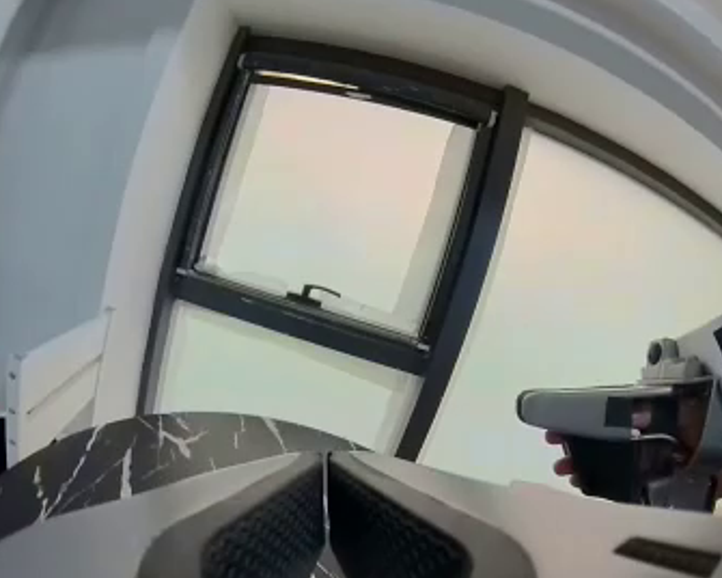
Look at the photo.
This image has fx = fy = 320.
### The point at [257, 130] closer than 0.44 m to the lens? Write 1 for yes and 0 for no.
0

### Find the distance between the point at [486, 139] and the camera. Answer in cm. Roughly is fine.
96 cm

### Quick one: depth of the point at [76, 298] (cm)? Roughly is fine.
68 cm

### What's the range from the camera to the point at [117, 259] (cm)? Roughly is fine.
71 cm

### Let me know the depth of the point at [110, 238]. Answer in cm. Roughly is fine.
68 cm

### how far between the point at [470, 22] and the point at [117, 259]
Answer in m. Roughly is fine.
1.10 m

